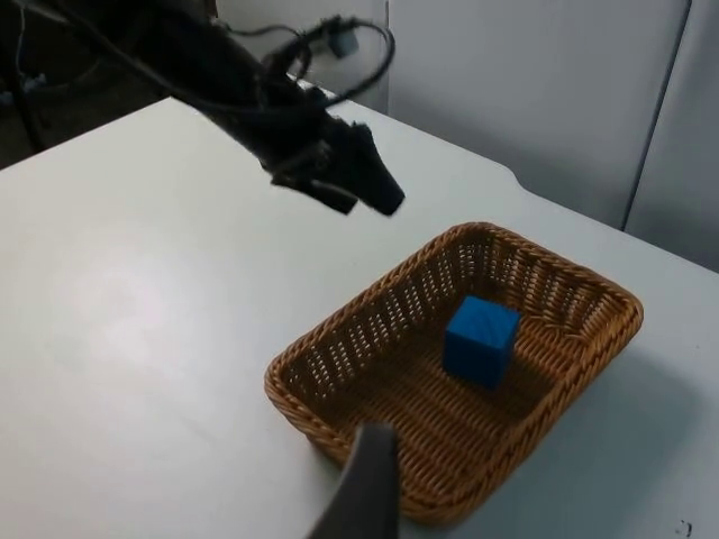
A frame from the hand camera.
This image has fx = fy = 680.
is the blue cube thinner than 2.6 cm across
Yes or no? No
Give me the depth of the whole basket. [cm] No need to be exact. Approximately 59 cm
